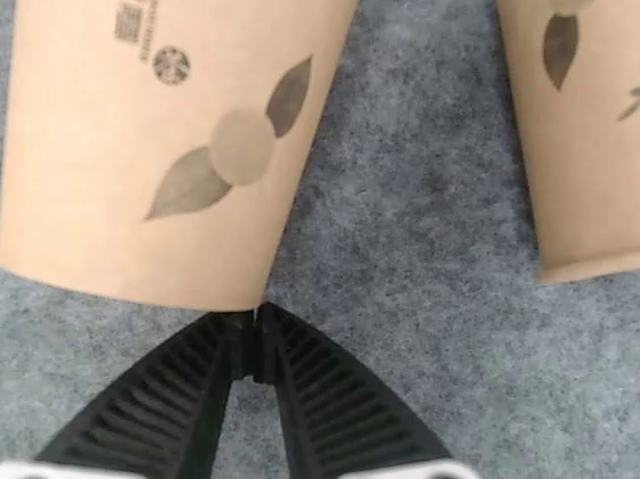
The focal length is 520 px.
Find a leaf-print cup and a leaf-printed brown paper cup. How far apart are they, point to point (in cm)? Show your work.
Leaf-print cup: at (572, 11), depth: about 10.3 cm
Leaf-printed brown paper cup: at (172, 80), depth: about 8.4 cm
Offset across the image: about 7.8 cm
Depth offset = 10.3 - 8.4 = 1.9 cm
Distance = sqrt(offset across the image^2 + depth offset^2) = sqrt(7.8^2 + 1.9^2) = 8.0 cm
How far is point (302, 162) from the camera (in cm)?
10.7
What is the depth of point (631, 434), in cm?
14.0
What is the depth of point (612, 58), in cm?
9.6
